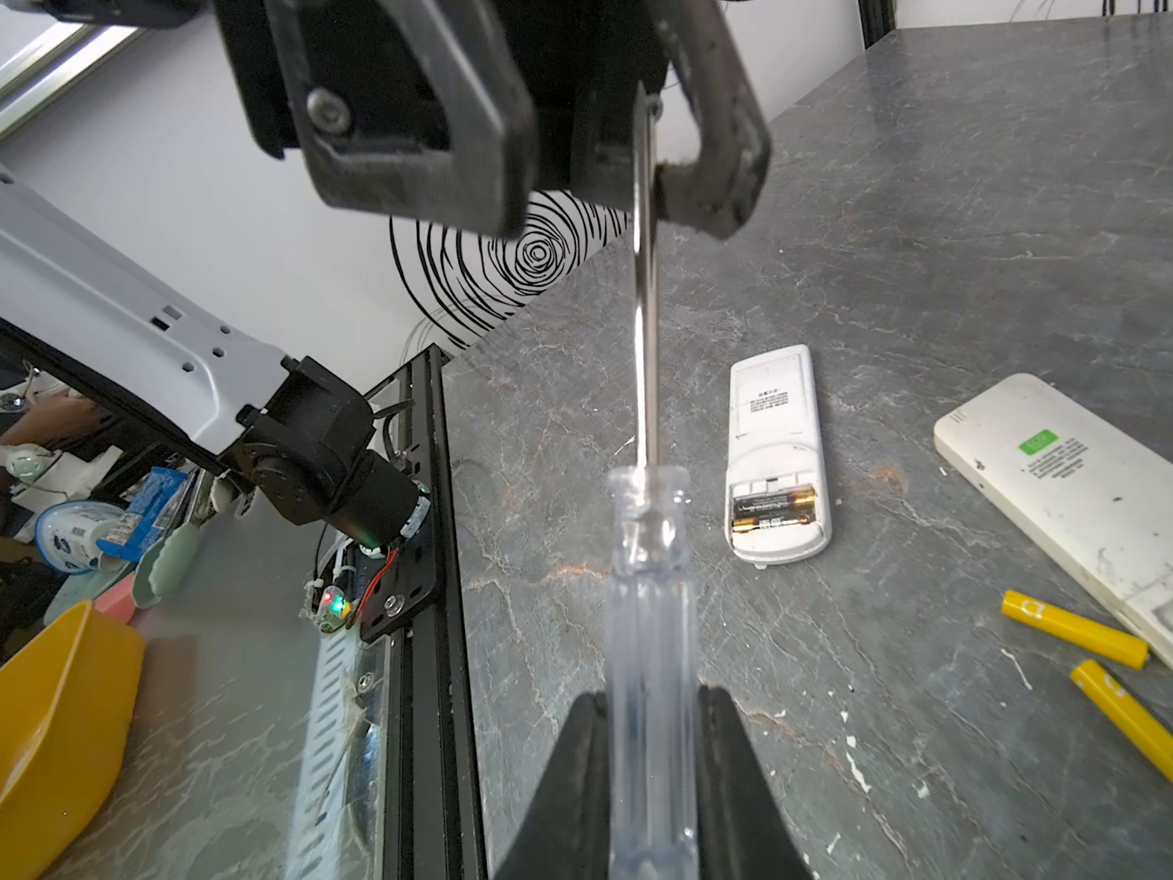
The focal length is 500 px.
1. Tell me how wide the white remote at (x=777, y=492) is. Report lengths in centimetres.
5.4 centimetres
